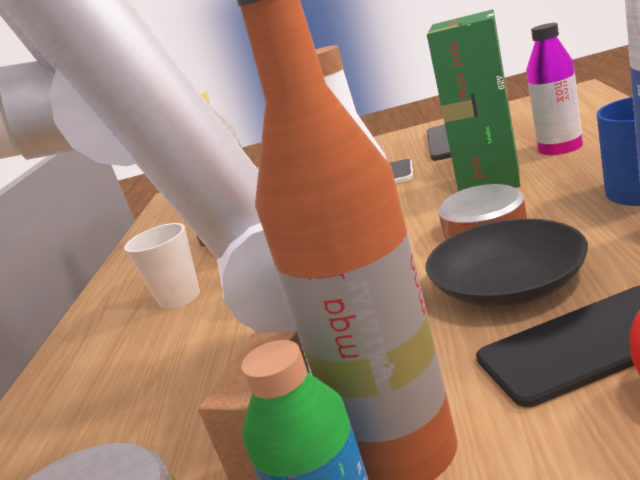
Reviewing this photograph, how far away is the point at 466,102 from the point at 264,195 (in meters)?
0.45

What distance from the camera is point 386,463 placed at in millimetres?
379

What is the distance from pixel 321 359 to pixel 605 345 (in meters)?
0.21

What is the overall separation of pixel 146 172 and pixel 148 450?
0.20m

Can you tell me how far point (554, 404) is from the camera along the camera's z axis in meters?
0.42

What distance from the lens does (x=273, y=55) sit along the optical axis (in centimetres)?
30.9

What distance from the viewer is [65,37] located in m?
0.37

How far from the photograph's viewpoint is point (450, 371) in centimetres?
47.8

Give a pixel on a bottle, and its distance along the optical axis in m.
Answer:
(553,93), 0.770 m

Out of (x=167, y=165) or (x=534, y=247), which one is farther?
(x=534, y=247)

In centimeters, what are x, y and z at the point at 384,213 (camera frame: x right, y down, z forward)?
(3.3, -1.3, 33.0)

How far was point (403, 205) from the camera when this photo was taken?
0.79m

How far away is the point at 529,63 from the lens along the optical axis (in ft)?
2.56

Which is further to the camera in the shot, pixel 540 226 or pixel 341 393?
pixel 540 226

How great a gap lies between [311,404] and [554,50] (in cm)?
60.1

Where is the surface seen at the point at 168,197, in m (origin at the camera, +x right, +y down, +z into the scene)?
(-0.099, -0.028, 0.424)

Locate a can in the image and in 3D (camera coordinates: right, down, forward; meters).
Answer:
(480,207), at (0.157, -0.032, 0.638)

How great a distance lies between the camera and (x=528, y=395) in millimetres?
420

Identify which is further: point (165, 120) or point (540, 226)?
point (540, 226)
